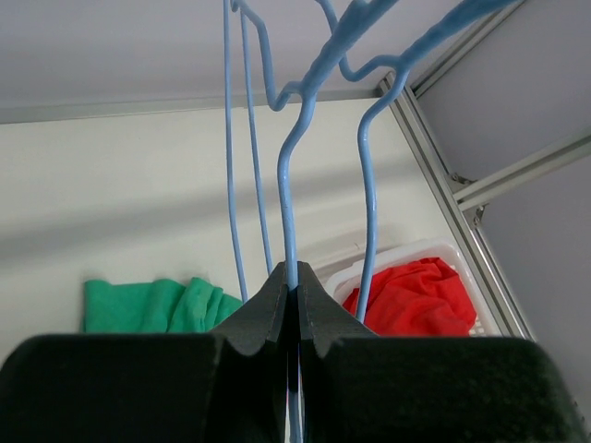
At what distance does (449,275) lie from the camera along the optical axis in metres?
0.548

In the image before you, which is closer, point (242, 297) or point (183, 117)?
point (242, 297)

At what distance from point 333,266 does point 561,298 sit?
0.455m

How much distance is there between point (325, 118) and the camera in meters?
0.697

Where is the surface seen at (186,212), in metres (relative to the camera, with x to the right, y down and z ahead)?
(-0.160, -0.021, 0.523)

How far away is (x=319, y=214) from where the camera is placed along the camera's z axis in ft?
2.021

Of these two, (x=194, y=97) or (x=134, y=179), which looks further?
(x=194, y=97)

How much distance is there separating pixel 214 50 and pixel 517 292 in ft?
2.405

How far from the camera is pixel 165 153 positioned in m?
0.540

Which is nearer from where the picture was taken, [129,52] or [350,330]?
[350,330]

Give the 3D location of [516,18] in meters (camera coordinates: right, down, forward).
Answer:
(0.400, -0.381, 0.655)

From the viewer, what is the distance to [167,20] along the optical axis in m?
0.446

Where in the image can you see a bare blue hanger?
(284, 186)

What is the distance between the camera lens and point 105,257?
0.461m

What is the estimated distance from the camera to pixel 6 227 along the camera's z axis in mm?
428

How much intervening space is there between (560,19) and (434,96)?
0.268 m

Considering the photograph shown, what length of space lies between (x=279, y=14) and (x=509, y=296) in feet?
2.129

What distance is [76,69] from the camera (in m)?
0.464
